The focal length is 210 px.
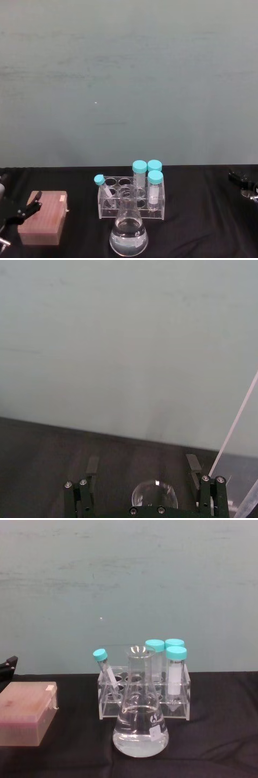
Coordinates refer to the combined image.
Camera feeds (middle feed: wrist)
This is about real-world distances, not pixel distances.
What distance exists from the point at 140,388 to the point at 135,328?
6.50 inches

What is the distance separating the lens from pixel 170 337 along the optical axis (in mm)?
479

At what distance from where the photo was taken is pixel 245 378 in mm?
508

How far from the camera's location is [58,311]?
488 millimetres

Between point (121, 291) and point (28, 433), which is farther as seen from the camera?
point (121, 291)

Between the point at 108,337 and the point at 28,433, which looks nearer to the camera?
the point at 28,433

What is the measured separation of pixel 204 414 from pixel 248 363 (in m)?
0.181

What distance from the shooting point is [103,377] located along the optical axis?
0.571m

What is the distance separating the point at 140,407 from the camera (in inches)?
24.21

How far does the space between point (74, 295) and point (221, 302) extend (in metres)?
0.309

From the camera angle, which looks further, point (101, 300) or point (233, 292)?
point (101, 300)

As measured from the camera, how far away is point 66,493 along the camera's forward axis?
126mm

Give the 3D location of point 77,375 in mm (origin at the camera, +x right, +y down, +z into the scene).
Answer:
(-140, -36, 583)

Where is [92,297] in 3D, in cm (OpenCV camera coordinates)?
(-7.9, -19.8, 45.7)

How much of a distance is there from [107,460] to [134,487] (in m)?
0.046

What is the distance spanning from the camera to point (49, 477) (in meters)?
0.240

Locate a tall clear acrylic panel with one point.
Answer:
(256, 438)

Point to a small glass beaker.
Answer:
(155,495)

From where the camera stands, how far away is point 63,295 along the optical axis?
46.4 cm
